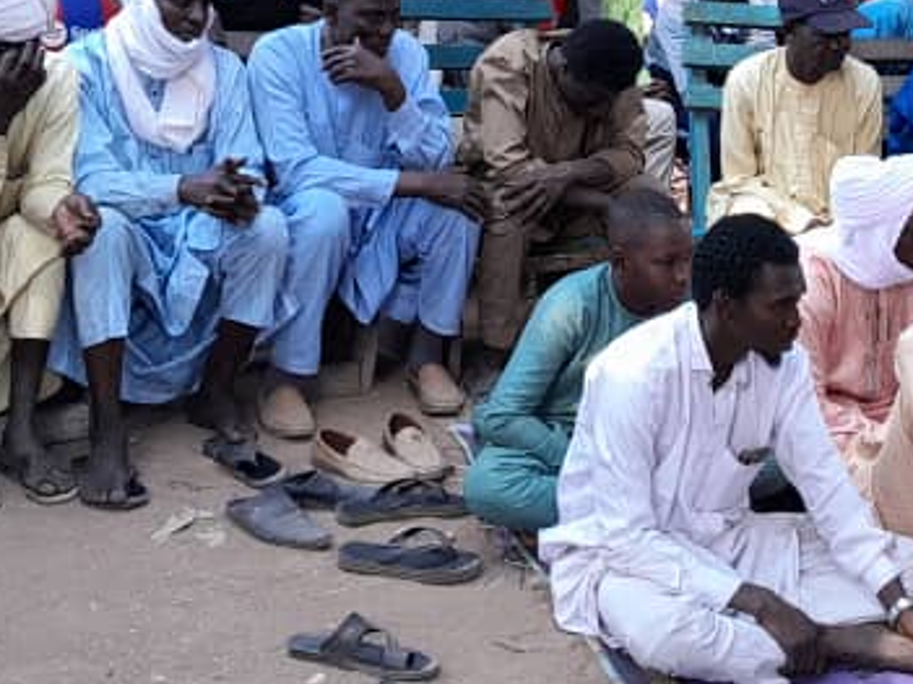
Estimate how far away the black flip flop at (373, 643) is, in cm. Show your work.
Edges: (290, 636), (440, 670)
Real size ~ 34.8 cm
Size in pixels = sqrt((440 - 290)**2 + (670 - 636)**2) = 154 px
Focal length ~ 1940 px
Distance from the camera = focal length * real size / size in pixels = 1940 * 34.8 / 154 = 438.4 cm
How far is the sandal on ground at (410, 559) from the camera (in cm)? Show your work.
Edges: (337, 549), (484, 571)
Real size ~ 38.0 cm
Size in pixels = sqrt((484 - 337)**2 + (571 - 549)**2) = 149 px
Distance from the camera = focal length * real size / size in pixels = 1940 * 38.0 / 149 = 494.8 cm
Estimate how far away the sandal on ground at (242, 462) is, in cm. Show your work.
Edges: (211, 437), (273, 485)
Real size ~ 22.2 cm
Size in pixels = sqrt((273 - 211)**2 + (485 - 437)**2) = 78 px
Distance from the camera = focal length * real size / size in pixels = 1940 * 22.2 / 78 = 552.2 cm
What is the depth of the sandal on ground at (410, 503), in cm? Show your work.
Edges: (335, 509), (463, 497)
Real size ~ 35.1 cm
Size in pixels = sqrt((463 - 335)**2 + (509 - 497)**2) = 129 px
Distance from the camera = focal length * real size / size in pixels = 1940 * 35.1 / 129 = 527.9 cm
